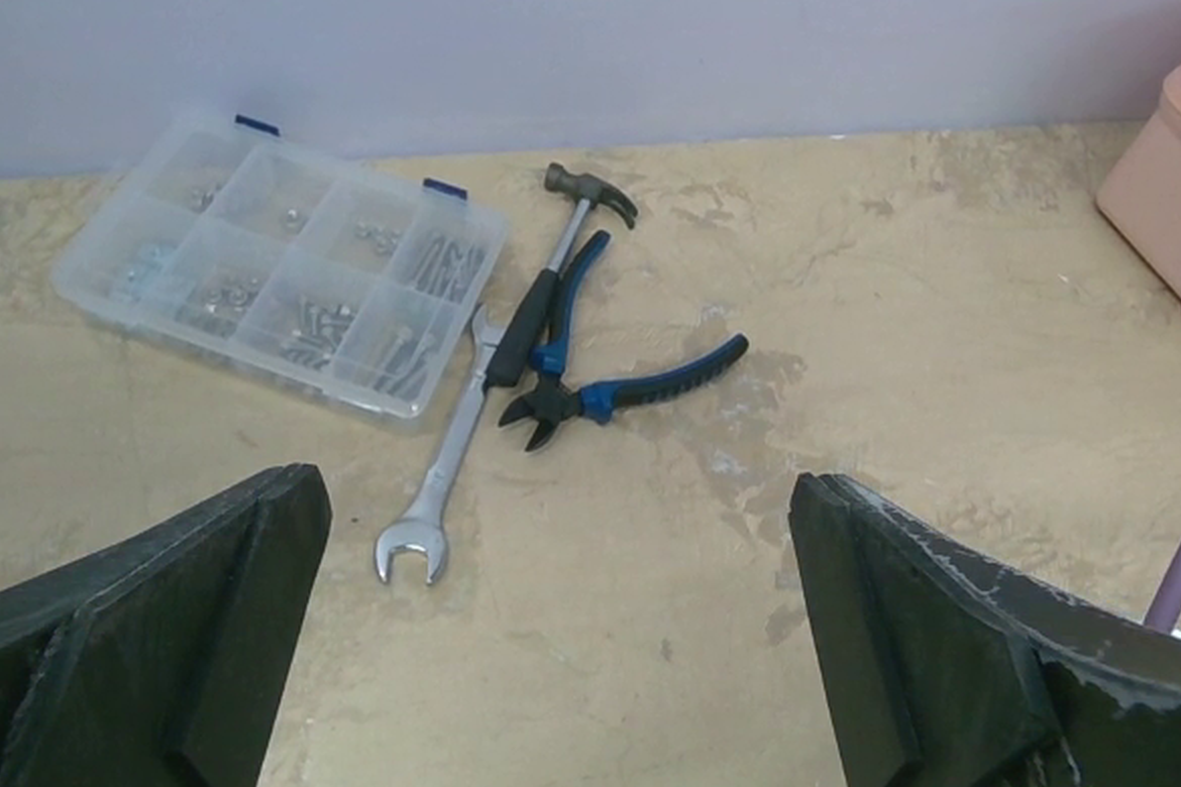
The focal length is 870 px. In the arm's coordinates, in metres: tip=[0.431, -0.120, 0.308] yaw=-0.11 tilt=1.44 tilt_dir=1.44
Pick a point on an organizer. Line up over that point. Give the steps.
Organizer: pixel (283, 267)
Going straight down, the gripper lands at: (491, 767)
Gap right in the image ≈ -0.126 m
Gap up in the image ≈ 0.232 m
Image right, in the arm's axes = (cos(yaw), sin(yaw)) = (cos(-0.11), sin(-0.11)) = (0.994, -0.110)
Image up, in the arm's axes = (-sin(yaw), cos(yaw)) = (0.110, 0.994)
Move = gap right × image right + gap up × image up = -0.126 × (0.994, -0.110) + 0.232 × (0.110, 0.994) = (-0.100, 0.244) m
Goal = tip + move = (0.431, -0.120) + (-0.100, 0.244) = (0.331, 0.124) m
Distance to move = √((-0.100)² + 0.244²) = 0.264 m
Lined up before moving (within 0.02 m)? 0.264 ≥ 0.02, so no
